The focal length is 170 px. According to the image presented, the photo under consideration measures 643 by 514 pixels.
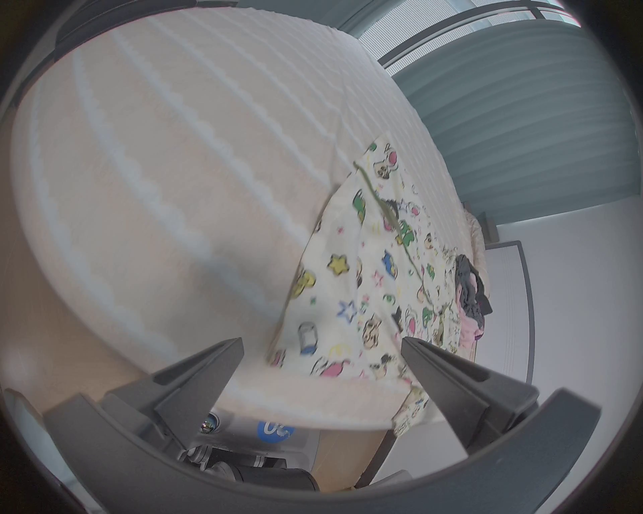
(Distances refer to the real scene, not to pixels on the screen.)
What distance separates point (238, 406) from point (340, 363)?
0.111m

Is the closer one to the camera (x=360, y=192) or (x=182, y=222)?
(x=182, y=222)

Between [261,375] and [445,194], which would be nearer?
[261,375]

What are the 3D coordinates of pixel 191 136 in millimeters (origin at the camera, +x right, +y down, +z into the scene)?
(-118, -109, 114)

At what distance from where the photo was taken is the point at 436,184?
61.4cm

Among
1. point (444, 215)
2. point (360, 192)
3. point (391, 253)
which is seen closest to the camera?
point (360, 192)

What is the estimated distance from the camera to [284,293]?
15.2 cm

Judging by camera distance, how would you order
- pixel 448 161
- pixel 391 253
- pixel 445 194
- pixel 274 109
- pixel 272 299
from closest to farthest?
pixel 272 299, pixel 274 109, pixel 391 253, pixel 445 194, pixel 448 161

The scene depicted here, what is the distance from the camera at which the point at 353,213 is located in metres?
0.215

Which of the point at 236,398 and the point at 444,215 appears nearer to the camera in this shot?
the point at 236,398

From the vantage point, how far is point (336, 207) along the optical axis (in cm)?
20.3

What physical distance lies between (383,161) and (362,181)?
0.347 ft

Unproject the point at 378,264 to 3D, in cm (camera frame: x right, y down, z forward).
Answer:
(8.3, 1.1, 24.3)

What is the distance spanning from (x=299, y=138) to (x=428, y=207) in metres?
0.442

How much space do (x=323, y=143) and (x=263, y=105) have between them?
0.093 metres

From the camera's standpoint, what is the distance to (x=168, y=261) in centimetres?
10.0

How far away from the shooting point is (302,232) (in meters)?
0.174

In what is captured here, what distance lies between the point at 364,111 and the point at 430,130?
1.246 meters

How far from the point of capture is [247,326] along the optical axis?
128 millimetres

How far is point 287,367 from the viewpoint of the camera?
13.8 centimetres

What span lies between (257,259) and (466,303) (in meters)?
0.764

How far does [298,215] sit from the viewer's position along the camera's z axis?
175mm

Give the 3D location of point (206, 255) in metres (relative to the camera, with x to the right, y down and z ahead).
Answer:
(-0.088, -0.001, 0.118)
